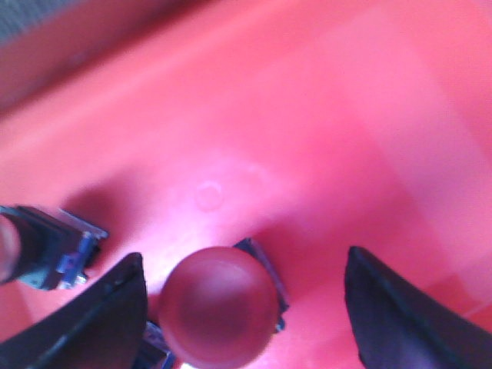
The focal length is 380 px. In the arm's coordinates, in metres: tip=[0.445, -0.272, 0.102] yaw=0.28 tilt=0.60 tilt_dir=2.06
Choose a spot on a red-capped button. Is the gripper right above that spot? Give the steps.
Red-capped button: pixel (218, 305)
Going straight down, the gripper lands at: (253, 279)
Gap right in the image ≈ -0.010 m
Gap up in the image ≈ -0.007 m
Image right, in the arm's axes = (cos(yaw), sin(yaw)) = (cos(0.28), sin(0.28)) = (0.961, 0.276)
Image up, in the arm's axes = (-sin(yaw), cos(yaw)) = (-0.276, 0.961)
Move = gap right × image right + gap up × image up = -0.010 × (0.961, 0.276) + (-0.007) × (-0.276, 0.961) = (-0.008, -0.009) m
Goal = tip + move = (0.445, -0.272) + (-0.008, -0.009) = (0.437, -0.281) m
Length of the move = √((-0.008)² + (-0.009)²) = 0.012 m
Lined up (within 0.02 m)? 0.012 < 0.02, so yes
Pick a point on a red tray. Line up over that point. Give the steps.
Red tray: pixel (323, 116)
Going straight down, the gripper lands at: (253, 279)
Gap right in the image ≈ 0.029 m
Gap up in the image ≈ 0.079 m
Image right, in the arm's axes = (cos(yaw), sin(yaw)) = (cos(0.28), sin(0.28)) = (0.961, 0.276)
Image up, in the arm's axes = (-sin(yaw), cos(yaw)) = (-0.276, 0.961)
Move = gap right × image right + gap up × image up = 0.029 × (0.961, 0.276) + 0.079 × (-0.276, 0.961) = (0.006, 0.084) m
Goal = tip + move = (0.445, -0.272) + (0.006, 0.084) = (0.451, -0.188) m
Length of the move = √(0.006² + 0.084²) = 0.084 m
Already lined up (within 0.02 m)? 0.084 ≥ 0.02, so no
